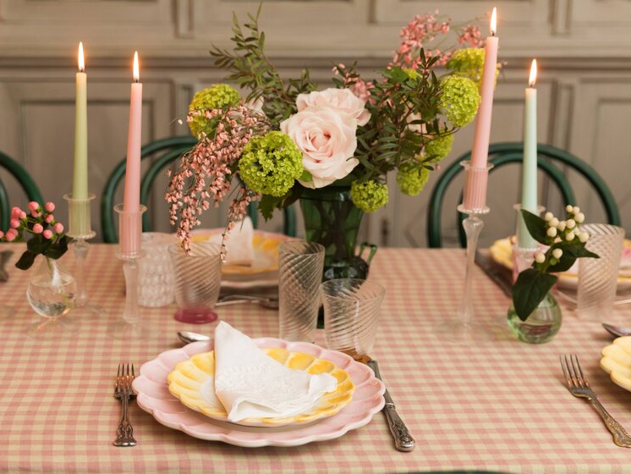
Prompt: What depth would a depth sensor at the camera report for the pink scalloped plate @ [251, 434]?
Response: 4.9 ft

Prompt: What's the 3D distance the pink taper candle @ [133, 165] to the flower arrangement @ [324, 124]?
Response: 0.8 ft

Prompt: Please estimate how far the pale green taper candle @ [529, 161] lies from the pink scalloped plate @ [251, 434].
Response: 1.9 ft

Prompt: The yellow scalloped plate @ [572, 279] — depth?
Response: 6.6 ft

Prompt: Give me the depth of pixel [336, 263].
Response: 6.2 ft

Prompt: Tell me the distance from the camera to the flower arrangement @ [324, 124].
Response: 5.7 ft

